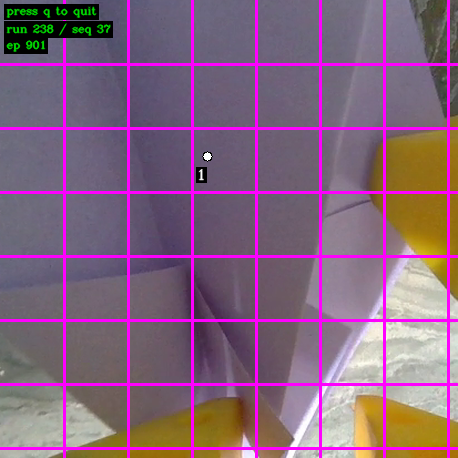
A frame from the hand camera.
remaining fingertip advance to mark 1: 1.8 centimetres
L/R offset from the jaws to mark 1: left 1.8 centimetres
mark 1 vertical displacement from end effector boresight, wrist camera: up 5.2 centimetres
